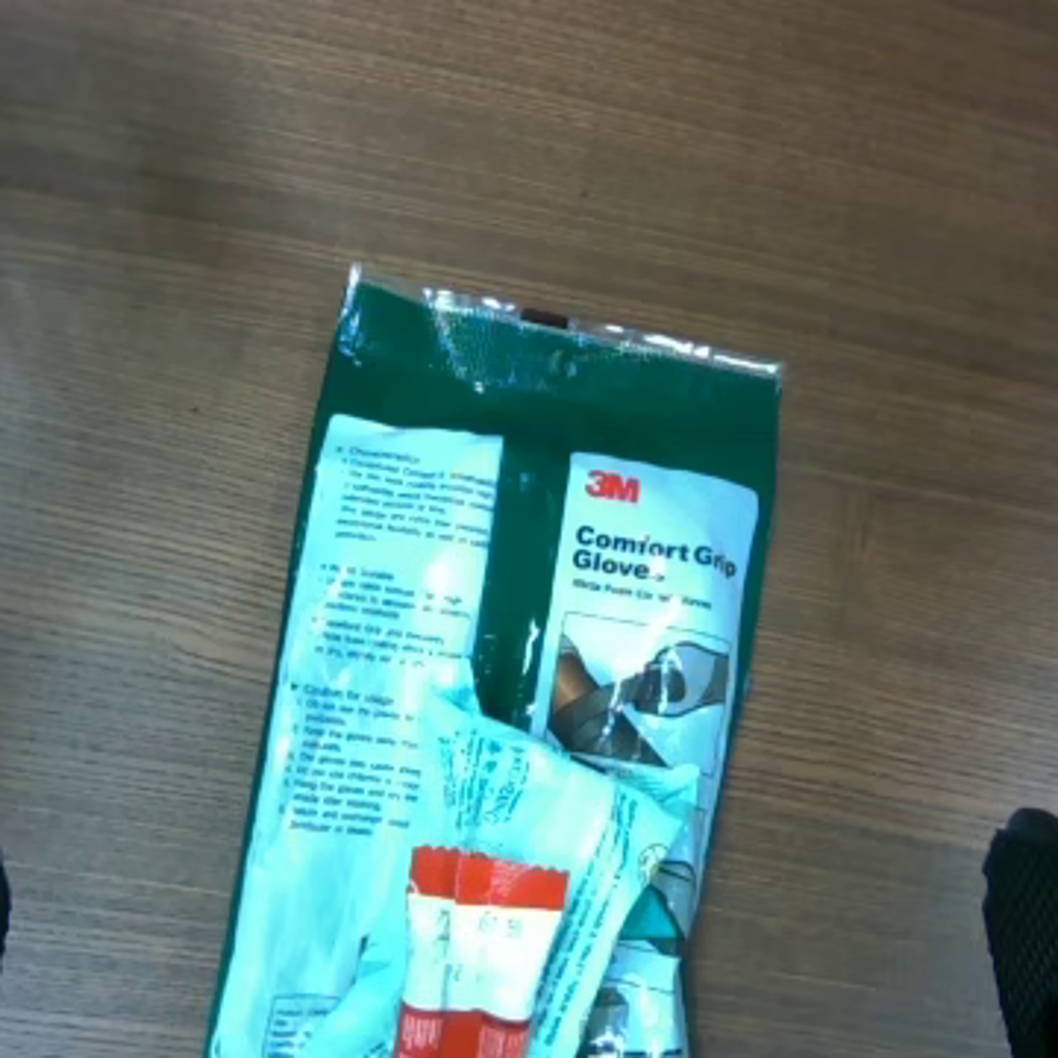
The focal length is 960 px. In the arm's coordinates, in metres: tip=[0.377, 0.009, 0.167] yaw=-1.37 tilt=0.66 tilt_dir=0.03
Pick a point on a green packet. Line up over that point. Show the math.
Green packet: at (536, 512)
Where the gripper would land: (430, 776)
Gap right in the picture ≈ 0.029 m
Gap up in the picture ≈ 0.073 m
Picture right, in the arm's axes = (cos(yaw), sin(yaw)) = (cos(-1.37), sin(-1.37)) = (0.199, -0.980)
Picture up, in the arm's axes = (-sin(yaw), cos(yaw)) = (0.980, 0.199)
Move = gap right × picture right + gap up × picture up = 0.029 × (0.199, -0.980) + 0.073 × (0.980, 0.199) = (0.077, -0.014) m
Target = tip + move = (0.377, 0.009) + (0.077, -0.014) = (0.454, -0.005) m
Length of the move = √(0.077² + (-0.014)²) = 0.078 m
Lined up already (within 0.02 m)? 0.078 ≥ 0.02, so no
